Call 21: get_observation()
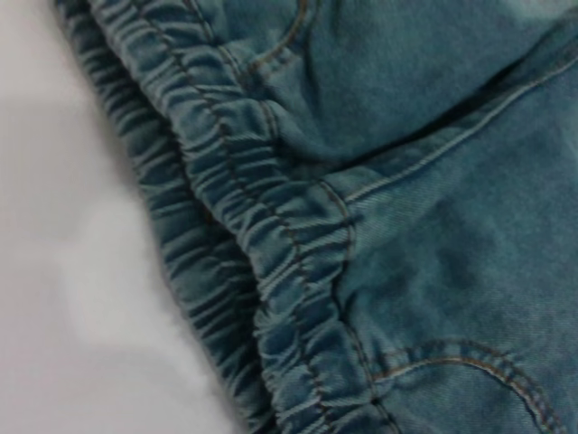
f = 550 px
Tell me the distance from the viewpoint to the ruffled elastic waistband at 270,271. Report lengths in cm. 19.6
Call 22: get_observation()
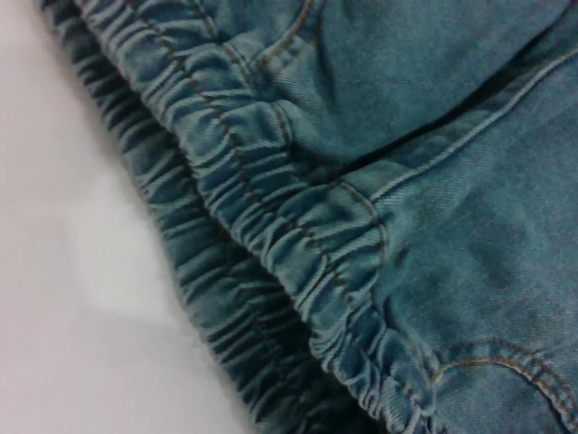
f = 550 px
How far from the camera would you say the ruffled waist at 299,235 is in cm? 19.2
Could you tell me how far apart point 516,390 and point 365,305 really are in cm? 8.6
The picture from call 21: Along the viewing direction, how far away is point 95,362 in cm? 19.0
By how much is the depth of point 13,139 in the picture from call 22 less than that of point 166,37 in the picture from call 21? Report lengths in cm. 3.1
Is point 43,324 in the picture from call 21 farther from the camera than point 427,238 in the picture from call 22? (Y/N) N
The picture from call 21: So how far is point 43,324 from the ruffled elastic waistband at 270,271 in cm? 7.8
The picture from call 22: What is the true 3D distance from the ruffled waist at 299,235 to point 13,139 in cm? 10.0
